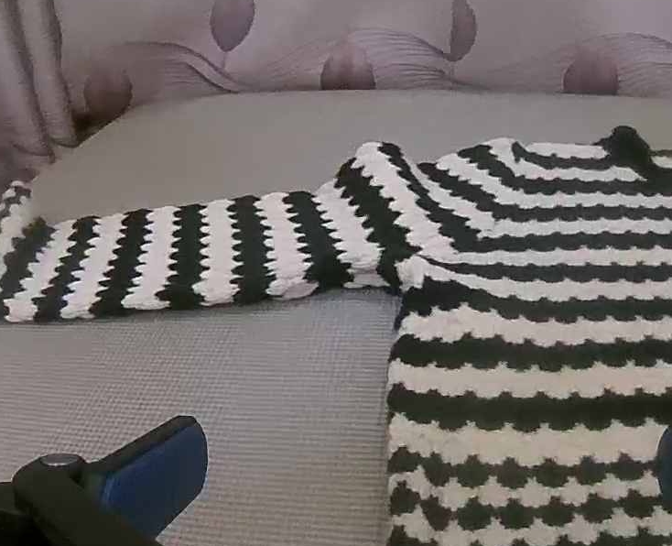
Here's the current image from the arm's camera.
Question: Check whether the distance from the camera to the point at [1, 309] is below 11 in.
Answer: no

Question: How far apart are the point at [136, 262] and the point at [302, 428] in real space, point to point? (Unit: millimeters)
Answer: around 187 mm

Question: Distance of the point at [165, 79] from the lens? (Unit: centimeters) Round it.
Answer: around 75 cm

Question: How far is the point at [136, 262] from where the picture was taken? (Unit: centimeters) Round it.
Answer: around 42 cm

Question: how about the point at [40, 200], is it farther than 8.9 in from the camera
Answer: yes

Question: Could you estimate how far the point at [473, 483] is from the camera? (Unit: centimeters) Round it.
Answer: around 25 cm

